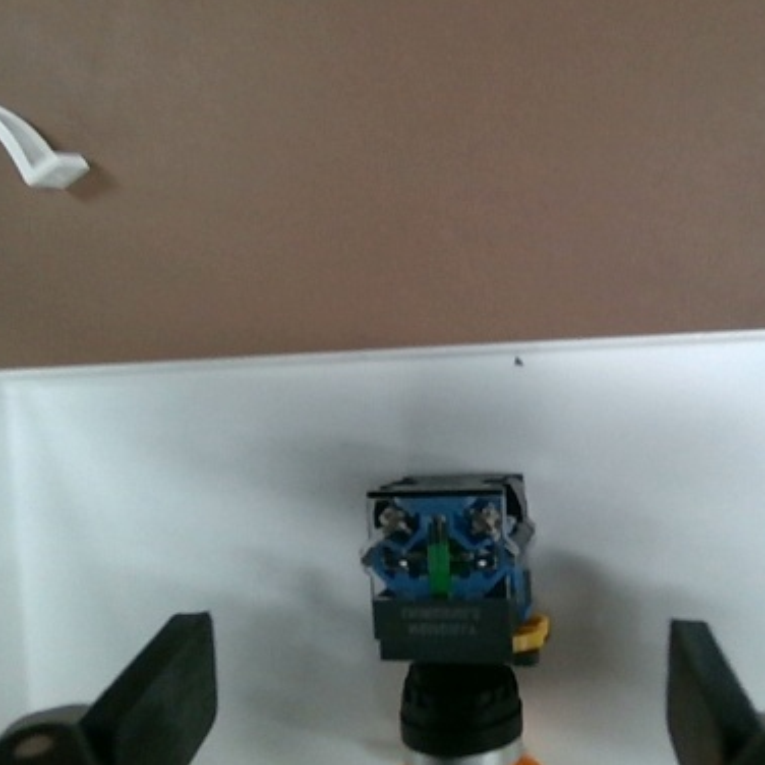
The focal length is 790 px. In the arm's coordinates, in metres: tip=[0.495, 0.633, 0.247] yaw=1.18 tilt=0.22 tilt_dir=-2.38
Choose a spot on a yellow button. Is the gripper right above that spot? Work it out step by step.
Yellow button: pixel (452, 643)
Going straight down, the gripper lands at: (479, 586)
Gap right in the picture ≈ -0.006 m
Gap up in the picture ≈ -0.013 m
Picture right, in the arm's axes = (cos(yaw), sin(yaw)) = (cos(1.18), sin(1.18)) = (0.381, 0.925)
Picture up, in the arm's axes = (-sin(yaw), cos(yaw)) = (-0.925, 0.381)
Move = gap right × picture right + gap up × picture up = -0.006 × (0.381, 0.925) + (-0.013) × (-0.925, 0.381) = (0.010, -0.011) m
Target = tip + move = (0.495, 0.633) + (0.010, -0.011) = (0.505, 0.622) m
Length of the move = √(0.010² + (-0.011)²) = 0.015 m
Lined up (within 0.02 m)? 0.015 < 0.02, so yes
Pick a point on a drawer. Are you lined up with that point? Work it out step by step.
Drawer: pixel (759, 468)
Going straight down, the gripper lands at: (479, 586)
Gap right in the picture ≈ 0.069 m
Gap up in the picture ≈ 0.027 m
Picture right, in the arm's axes = (cos(yaw), sin(yaw)) = (cos(1.18), sin(1.18)) = (0.381, 0.925)
Picture up, in the arm's axes = (-sin(yaw), cos(yaw)) = (-0.925, 0.381)
Move = gap right × picture right + gap up × picture up = 0.069 × (0.381, 0.925) + 0.027 × (-0.925, 0.381) = (0.001, 0.074) m
Target = tip + move = (0.495, 0.633) + (0.001, 0.074) = (0.496, 0.707) m
Length of the move = √(0.001² + 0.074²) = 0.074 m
Lined up (within 0.02 m)? 0.074 ≥ 0.02, so no
